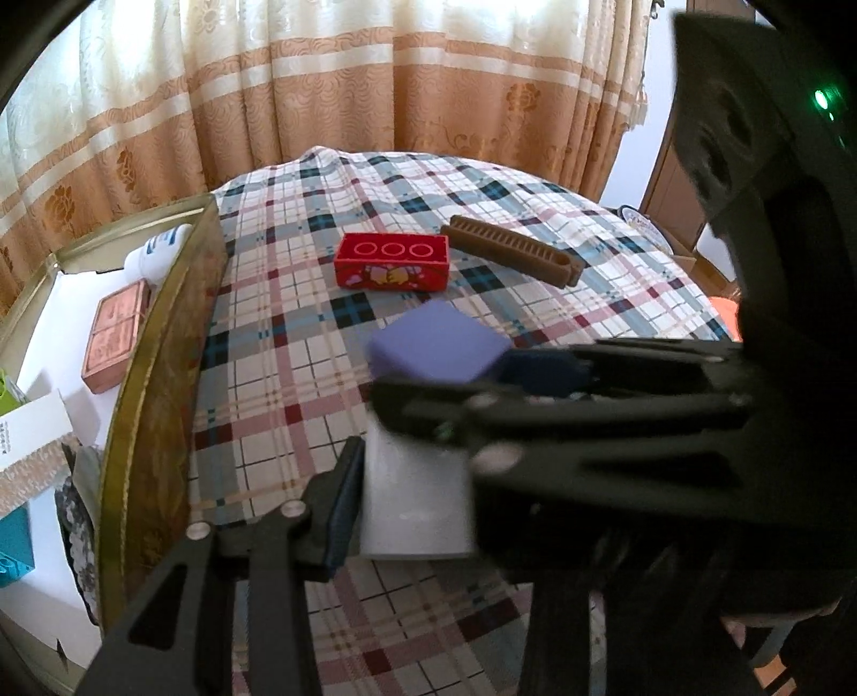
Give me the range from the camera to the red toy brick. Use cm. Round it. around 17 cm
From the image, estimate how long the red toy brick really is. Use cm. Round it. around 6 cm
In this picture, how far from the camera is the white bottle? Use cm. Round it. around 15 cm
